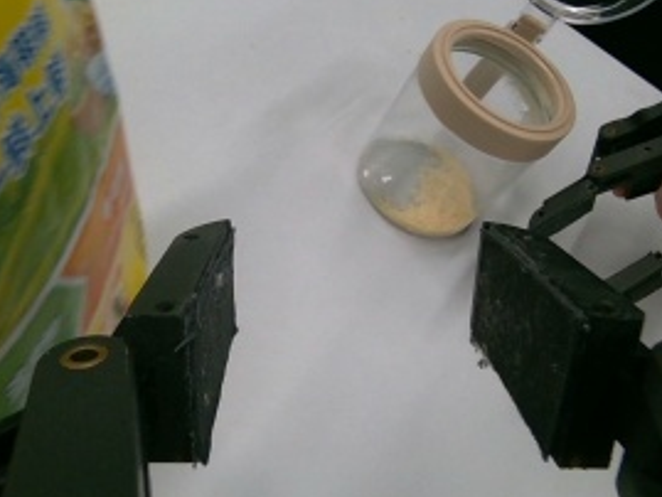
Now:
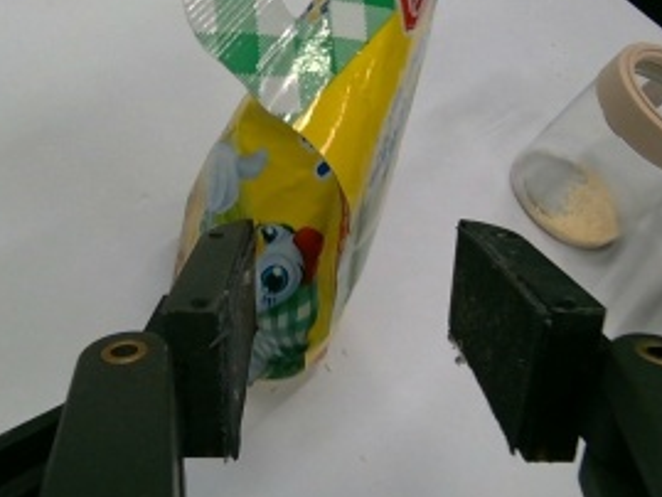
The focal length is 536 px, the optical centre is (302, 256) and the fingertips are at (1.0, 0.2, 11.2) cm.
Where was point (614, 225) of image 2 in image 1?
[469, 208]
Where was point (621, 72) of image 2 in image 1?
[437, 56]
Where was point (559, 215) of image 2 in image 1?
[410, 207]
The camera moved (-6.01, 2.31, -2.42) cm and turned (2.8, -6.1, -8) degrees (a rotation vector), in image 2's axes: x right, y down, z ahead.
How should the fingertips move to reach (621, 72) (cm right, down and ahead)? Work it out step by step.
Match in image 1: (437, 56)
Lens distortion: small
Corrected for the turn = (437, 56) rotated by (-2.8, 6.1, 8) degrees = (522, 104)
Disparity in x = 522 - 621 = -99 px
Pixels from centre = 522 - 302 = 220 px
Depth = (focal length × move right - pixels from centre × move ahead) / disparity = (536 × (-6.01) - 220 × (-2.42)) / (-99) = (-3221.36 - (-532.4)) / (-99) = -2688.96 / (-99) = 27.2 cm
Right of the camera = (x - centre x) × depth / focal length = (621 - 302) × 27.2 / 536 = 16.2 cm
Down from the camera = (y - centre y) × depth / focal length = (72 - 256) × 27.2 / 536 = -9.3 cm
From the fingertips = (right, down, depth) - fingertips = (16.2, -9.3, 27.2) - (1.0, 0.2, 11.2) = (15.2, -9.5, 16.0) cm
Would the fingertips close on that exact spot? no
